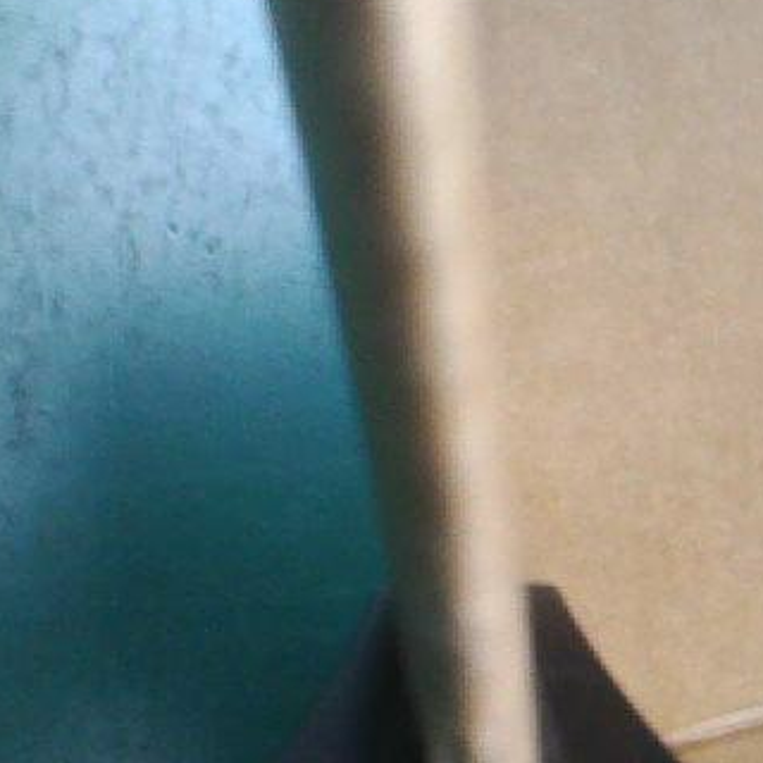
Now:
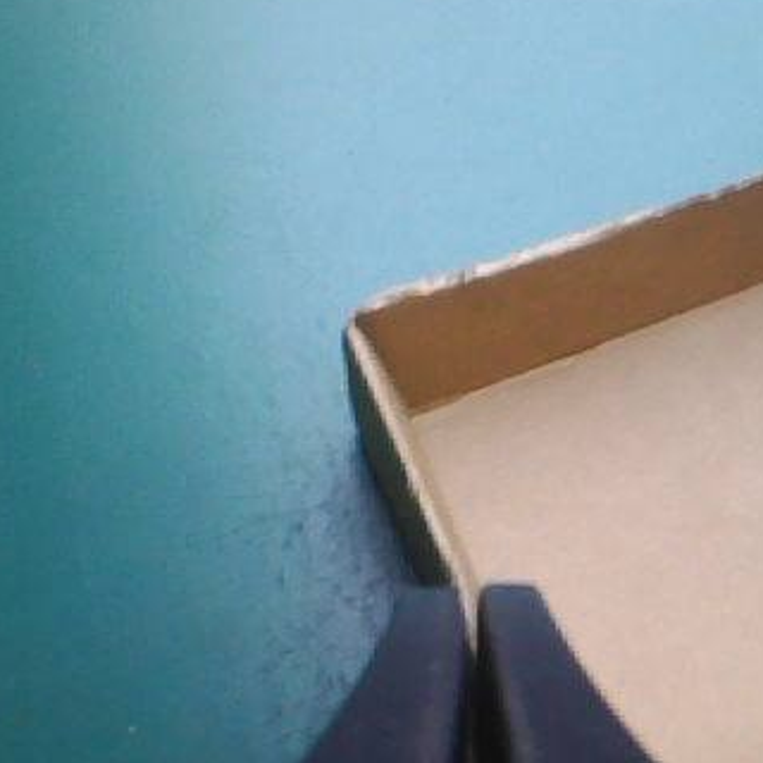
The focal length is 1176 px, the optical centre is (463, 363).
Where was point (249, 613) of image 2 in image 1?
out of view
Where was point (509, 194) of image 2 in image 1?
out of view
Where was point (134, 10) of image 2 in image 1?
out of view
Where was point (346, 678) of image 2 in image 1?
[65, 310]
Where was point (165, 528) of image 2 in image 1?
out of view
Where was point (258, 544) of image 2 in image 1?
out of view
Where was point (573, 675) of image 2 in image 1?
on the gripper
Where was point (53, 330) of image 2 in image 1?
out of view
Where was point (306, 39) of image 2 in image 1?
out of view
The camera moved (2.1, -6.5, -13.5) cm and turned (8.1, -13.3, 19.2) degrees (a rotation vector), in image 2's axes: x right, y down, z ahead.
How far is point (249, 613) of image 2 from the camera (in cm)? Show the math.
Match in image 1: out of view, so can't triangulate
Estimated depth ≈ 42.6 cm
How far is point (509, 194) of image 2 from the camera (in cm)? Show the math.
Match in image 1: out of view, so can't triangulate
Estimated depth ≈ 49.2 cm
